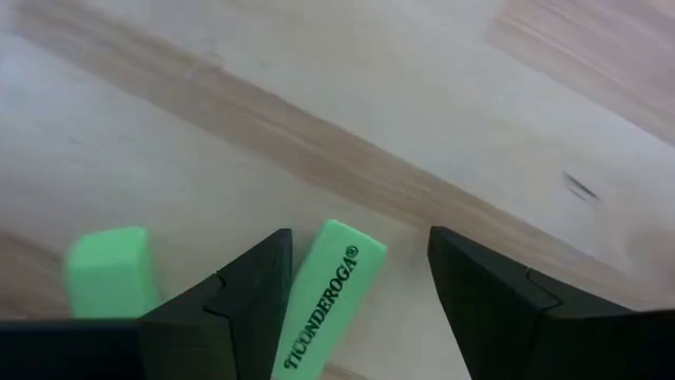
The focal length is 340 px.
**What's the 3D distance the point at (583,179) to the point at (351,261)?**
About 8.3 cm.

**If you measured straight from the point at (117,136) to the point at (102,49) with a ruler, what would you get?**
I'd say 2.7 cm.

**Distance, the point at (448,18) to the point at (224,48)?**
My estimate is 7.0 cm.

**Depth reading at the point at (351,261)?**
Approximately 10.9 cm.

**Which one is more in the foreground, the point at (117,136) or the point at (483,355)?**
The point at (483,355) is nearer.

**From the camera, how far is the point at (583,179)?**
Maybe 11.5 cm.

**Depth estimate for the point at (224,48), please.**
Looks like 10.6 cm.

